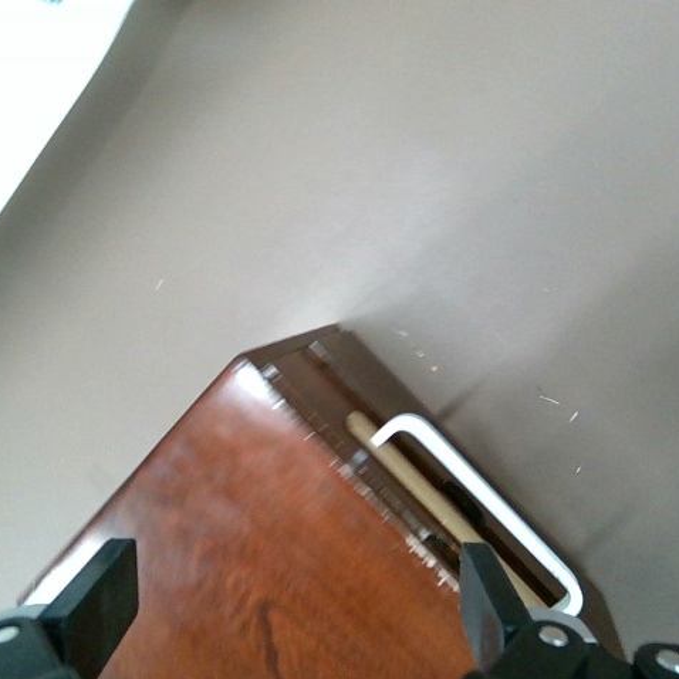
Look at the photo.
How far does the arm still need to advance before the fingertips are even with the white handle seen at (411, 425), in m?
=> 0.184 metres
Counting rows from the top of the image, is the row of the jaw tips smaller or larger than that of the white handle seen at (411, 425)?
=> larger
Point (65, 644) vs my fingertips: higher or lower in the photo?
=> lower
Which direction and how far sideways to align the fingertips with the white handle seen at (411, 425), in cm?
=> right 5.8 centimetres
